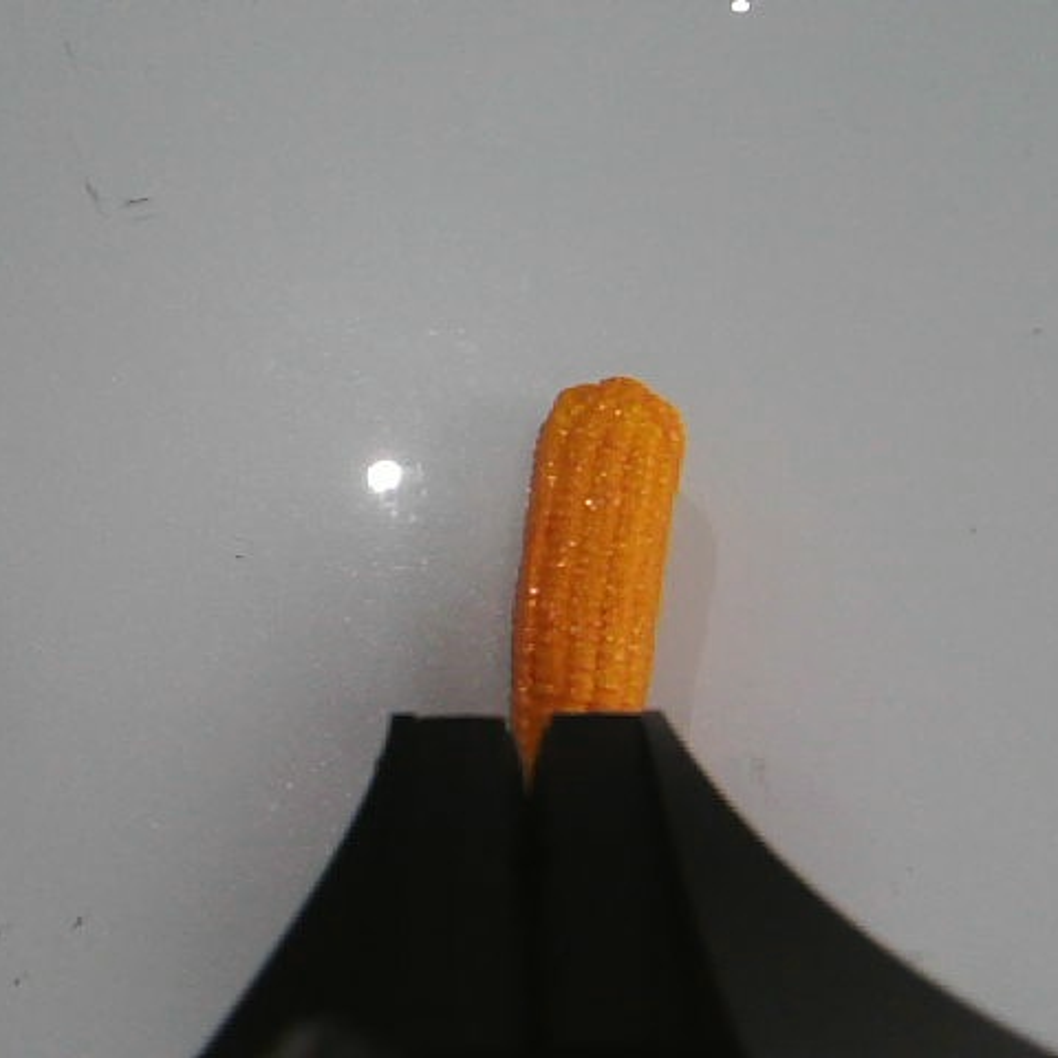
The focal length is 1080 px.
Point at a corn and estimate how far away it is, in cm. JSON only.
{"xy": [609, 452], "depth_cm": 32.3}
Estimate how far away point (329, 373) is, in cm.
40.0
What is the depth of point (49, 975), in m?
0.31
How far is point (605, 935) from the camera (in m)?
0.08
